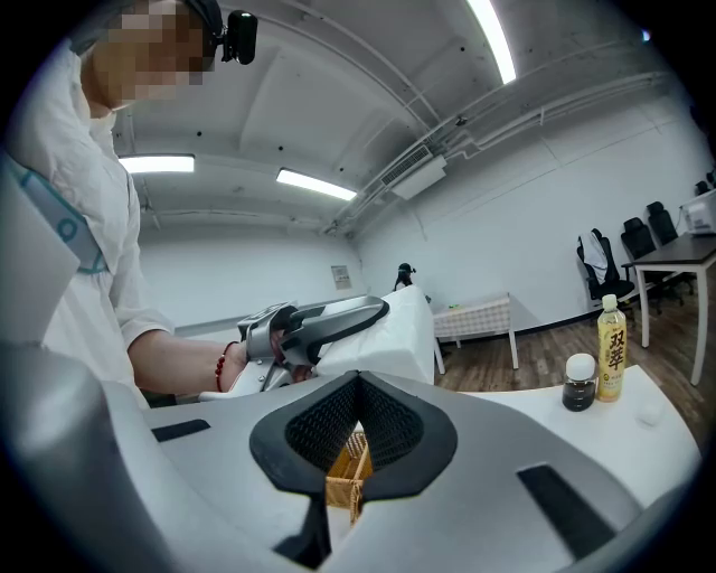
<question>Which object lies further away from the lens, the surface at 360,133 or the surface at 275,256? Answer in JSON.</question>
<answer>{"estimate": "surface at 275,256"}</answer>
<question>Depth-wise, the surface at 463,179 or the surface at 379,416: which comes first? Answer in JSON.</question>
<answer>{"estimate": "surface at 379,416"}</answer>
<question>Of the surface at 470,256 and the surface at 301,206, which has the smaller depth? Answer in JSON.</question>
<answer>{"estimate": "surface at 470,256"}</answer>
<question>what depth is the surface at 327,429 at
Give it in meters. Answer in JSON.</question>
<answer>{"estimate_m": 0.07}</answer>
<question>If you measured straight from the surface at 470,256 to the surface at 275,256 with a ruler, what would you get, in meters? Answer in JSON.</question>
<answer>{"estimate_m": 3.22}</answer>
